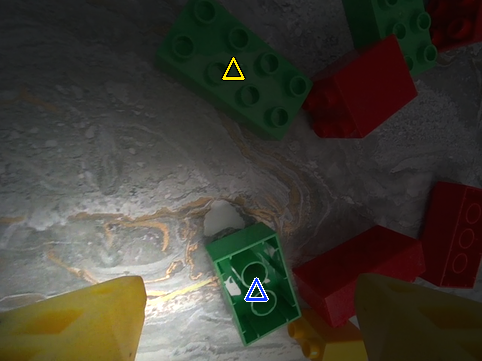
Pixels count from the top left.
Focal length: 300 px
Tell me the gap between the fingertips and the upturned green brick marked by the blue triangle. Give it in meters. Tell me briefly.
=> 0.050 m.
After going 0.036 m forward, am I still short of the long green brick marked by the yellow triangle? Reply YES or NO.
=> YES
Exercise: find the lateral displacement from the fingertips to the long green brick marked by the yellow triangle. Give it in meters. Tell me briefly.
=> 0.007 m left or so.
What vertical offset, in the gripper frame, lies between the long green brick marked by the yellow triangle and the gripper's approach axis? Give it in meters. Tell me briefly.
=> Moving 0.061 m up aligns it.
